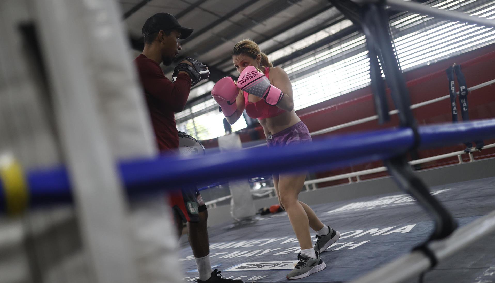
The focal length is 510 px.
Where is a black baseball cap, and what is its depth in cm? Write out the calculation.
Location: (164, 25)
Endpoints: (144, 23), (193, 30)
Size in pixels = √((193 - 144)² + (30 - 23)²) = 49 px
Physical size ≈ 28.9 cm
Distance from the camera = focal length × physical size / size in pixels = 510 × 28.9 / 49 = 300.8 cm
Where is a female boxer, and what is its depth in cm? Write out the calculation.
Location: (279, 132)
Endpoints: (241, 41), (320, 269)
Size in pixels = √((320 - 241)² + (269 - 41)²) = 241 px
Physical size ≈ 157.6 cm
Distance from the camera = focal length × physical size / size in pixels = 510 × 157.6 / 241 = 333.5 cm
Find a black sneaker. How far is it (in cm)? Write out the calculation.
Location: (306, 267)
Endpoints: (285, 276), (322, 260)
Size in pixels = √((322 - 285)² + (276 - 260)²) = 40 px
Physical size ≈ 23.1 cm
Distance from the camera = focal length × physical size / size in pixels = 510 × 23.1 / 40 = 294.5 cm
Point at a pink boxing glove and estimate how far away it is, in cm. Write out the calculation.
Location: (259, 85)
Endpoints: (240, 73), (280, 100)
Size in pixels = √((280 - 240)² + (100 - 73)²) = 48 px
Physical size ≈ 30.1 cm
Distance from the camera = focal length × physical size / size in pixels = 510 × 30.1 / 48 = 319.8 cm
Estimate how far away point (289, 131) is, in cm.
332.7
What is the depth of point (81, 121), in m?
1.286
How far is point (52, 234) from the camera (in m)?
1.310
